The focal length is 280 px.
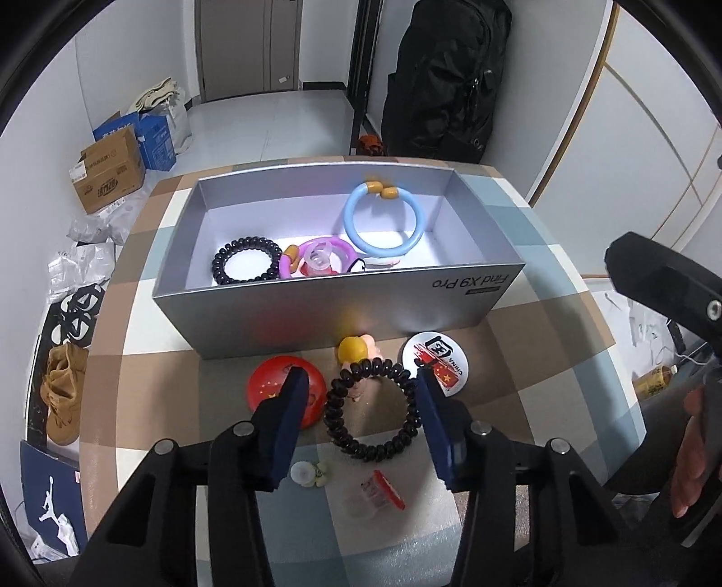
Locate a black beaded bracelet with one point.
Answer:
(372, 413)

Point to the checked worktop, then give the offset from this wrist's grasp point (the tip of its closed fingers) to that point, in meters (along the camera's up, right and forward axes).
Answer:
(533, 361), offset (-0.003, 0.123, 0.037)

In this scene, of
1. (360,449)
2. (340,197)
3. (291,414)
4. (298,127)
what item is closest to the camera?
(291,414)

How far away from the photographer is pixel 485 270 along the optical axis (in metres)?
0.126

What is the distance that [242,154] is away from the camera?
1070 millimetres

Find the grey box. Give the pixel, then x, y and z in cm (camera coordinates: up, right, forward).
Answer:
(315, 316), at (-0.4, -2.1, 13.0)

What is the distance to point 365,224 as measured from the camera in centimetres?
20.9

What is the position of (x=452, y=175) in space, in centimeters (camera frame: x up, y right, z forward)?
(9.7, 6.8, 18.0)

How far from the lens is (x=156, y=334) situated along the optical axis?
0.148 m

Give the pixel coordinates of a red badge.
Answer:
[275, 390]

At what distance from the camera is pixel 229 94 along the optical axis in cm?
162.6

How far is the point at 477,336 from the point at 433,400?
0.338 ft

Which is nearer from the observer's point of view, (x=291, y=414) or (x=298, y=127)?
(x=291, y=414)

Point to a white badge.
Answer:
[435,361]

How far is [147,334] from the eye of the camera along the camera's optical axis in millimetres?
146

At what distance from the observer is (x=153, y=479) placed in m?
0.047

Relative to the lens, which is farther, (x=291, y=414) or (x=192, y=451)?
(x=291, y=414)

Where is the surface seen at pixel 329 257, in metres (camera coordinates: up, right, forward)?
(0.033, -0.020, 0.181)

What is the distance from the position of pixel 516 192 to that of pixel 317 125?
1.404 metres

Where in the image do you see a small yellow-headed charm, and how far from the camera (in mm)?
(354, 350), 138 mm

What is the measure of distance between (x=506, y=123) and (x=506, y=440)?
54.6cm

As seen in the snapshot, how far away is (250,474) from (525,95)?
1.877 ft

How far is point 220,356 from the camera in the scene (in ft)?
0.476
